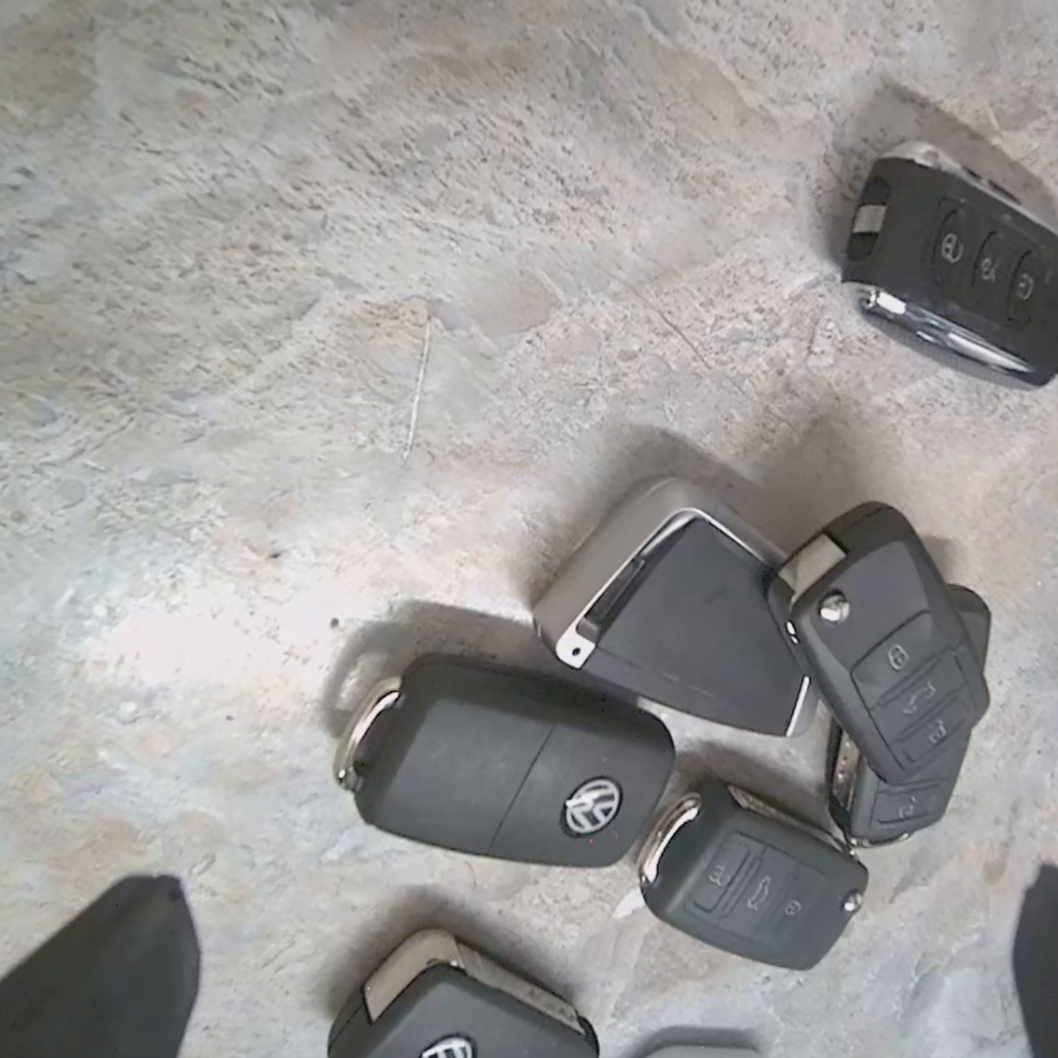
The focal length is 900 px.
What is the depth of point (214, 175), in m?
0.132
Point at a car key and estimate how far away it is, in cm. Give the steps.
Position in the image: (496, 759)
Opposite edges: (481, 854), (527, 674)
Size in pixels = sqrt((527 - 481)^2 + (854 - 674)^2) = 186 px
True size: about 3.4 cm
Depth = focal length * true size / size in pixels = 900 * 3.4 / 186 = 16.5 cm
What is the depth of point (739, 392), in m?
0.184
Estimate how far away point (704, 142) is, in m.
0.163
